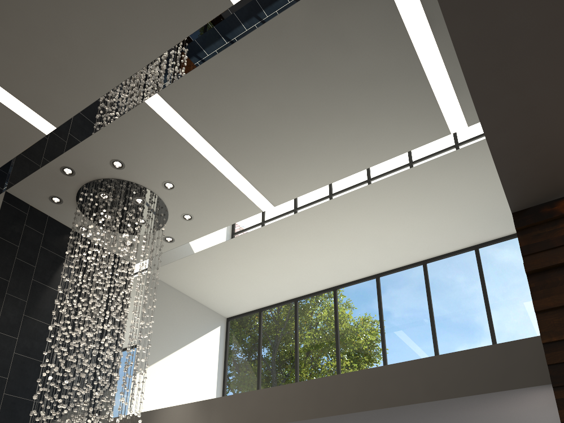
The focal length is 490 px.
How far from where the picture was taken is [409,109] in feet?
19.6

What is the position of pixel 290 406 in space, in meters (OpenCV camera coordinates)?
(0.11, 2.39, 5.72)

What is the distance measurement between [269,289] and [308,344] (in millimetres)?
1324

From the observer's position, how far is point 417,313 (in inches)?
315

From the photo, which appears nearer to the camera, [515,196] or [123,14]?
[515,196]

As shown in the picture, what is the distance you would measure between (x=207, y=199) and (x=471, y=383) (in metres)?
4.35

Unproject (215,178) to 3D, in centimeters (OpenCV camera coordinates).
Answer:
(-90, -43, 689)

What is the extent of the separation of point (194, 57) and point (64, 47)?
1.29m

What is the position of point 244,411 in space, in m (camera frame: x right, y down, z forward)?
(-0.50, 2.61, 6.05)

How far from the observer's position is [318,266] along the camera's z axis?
341 inches

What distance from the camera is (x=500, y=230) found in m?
7.78

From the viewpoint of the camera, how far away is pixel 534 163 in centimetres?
207

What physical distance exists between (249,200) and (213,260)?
1.78 m

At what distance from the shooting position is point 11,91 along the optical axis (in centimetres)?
582

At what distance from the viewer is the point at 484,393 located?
4.60m

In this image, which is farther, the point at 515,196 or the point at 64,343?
the point at 64,343

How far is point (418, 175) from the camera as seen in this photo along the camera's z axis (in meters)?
6.82

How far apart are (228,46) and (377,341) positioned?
5167mm

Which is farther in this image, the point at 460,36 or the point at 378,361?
the point at 378,361

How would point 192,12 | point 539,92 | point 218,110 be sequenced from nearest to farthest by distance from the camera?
point 539,92, point 192,12, point 218,110

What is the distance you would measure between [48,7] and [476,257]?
260 inches

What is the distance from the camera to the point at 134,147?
21.2 ft

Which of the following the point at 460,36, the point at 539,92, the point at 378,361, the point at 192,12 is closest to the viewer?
the point at 460,36
